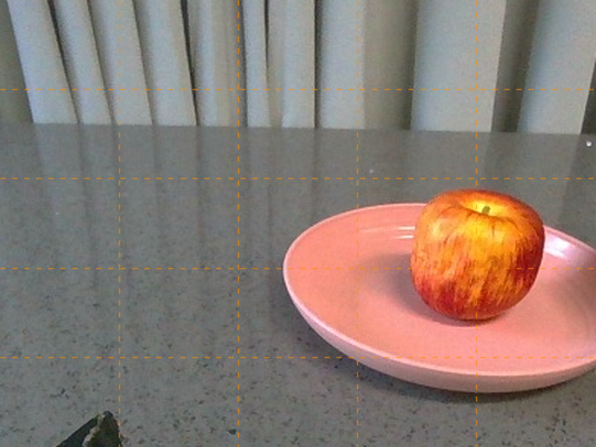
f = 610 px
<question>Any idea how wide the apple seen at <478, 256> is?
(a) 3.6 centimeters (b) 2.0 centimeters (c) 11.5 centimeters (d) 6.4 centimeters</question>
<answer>d</answer>
